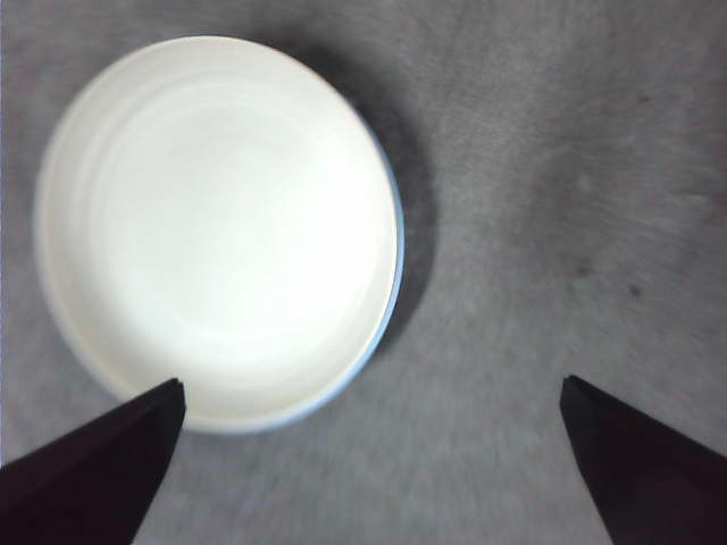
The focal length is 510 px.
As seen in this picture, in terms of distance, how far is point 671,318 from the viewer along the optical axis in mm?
233

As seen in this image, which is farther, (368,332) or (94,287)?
(94,287)

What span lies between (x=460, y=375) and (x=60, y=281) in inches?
9.32

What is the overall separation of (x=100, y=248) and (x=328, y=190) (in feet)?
0.494

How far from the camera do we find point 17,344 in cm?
35.4

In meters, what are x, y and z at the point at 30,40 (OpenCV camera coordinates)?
(-0.226, -0.153, 0.337)

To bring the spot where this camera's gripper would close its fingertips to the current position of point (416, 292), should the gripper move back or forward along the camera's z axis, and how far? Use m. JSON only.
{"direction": "forward", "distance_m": 0.143}

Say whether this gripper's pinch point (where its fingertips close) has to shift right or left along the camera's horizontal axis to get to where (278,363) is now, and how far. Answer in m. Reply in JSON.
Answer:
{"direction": "left", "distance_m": 0.053}

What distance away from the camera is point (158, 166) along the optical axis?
0.978ft

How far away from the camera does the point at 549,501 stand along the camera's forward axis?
0.252m

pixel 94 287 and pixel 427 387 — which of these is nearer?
pixel 427 387

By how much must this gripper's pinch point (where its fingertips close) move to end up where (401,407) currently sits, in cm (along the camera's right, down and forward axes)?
(1.4, 4.3, 14.8)

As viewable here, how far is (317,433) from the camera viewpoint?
0.942 ft

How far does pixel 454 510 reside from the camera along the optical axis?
0.266 meters

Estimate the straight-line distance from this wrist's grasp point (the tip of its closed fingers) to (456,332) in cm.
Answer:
14.4

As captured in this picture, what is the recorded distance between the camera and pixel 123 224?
30.8cm

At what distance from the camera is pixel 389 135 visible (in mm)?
267

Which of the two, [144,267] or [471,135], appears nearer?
[471,135]

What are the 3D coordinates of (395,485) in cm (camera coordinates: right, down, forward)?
(1.2, 11.5, 27.5)

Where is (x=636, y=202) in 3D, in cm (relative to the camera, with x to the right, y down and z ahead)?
(12.0, -3.1, 23.4)

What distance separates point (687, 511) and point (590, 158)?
18.9 cm

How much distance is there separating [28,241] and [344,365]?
24.6 cm

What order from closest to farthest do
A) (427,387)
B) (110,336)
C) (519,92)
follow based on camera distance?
(519,92) → (427,387) → (110,336)

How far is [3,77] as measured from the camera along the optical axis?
34.7 centimetres

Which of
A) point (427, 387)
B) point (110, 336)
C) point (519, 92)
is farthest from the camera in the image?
point (110, 336)

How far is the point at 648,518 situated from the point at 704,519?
0.015m

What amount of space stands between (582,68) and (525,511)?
0.705ft
